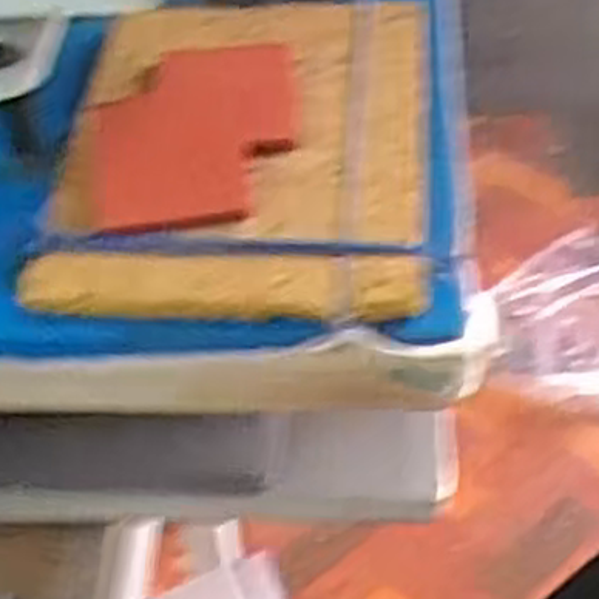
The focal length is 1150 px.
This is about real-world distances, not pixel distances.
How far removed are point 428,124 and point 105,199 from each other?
18.0 centimetres

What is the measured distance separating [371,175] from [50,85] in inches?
7.03

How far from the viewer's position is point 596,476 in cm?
176.1

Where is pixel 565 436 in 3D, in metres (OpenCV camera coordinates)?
(0.415, 0.213, 1.805)

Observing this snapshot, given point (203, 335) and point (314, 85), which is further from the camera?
point (314, 85)

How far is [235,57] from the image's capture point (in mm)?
668

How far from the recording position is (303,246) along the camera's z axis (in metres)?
0.555

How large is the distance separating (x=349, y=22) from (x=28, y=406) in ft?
1.000

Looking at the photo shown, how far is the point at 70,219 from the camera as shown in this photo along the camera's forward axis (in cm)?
56.3

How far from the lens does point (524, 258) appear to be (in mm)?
2138

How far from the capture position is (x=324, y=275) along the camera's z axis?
538mm

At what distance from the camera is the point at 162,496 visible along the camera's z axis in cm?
65.0

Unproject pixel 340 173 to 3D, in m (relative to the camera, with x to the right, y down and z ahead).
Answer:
(0.021, -0.065, 0.593)

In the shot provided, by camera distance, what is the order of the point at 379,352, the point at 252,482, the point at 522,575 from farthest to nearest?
the point at 522,575, the point at 252,482, the point at 379,352

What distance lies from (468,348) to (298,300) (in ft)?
0.265

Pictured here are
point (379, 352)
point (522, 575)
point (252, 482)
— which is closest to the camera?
point (379, 352)

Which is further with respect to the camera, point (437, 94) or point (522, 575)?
point (522, 575)

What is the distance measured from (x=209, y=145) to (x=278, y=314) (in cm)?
11.7

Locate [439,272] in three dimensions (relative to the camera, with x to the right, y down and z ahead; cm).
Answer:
(6.6, -1.3, 54.8)

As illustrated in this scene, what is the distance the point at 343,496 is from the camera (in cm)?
63.9

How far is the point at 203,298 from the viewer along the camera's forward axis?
20.98 inches

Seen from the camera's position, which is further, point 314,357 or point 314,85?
point 314,85

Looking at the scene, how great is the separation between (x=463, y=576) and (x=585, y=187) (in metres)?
1.049
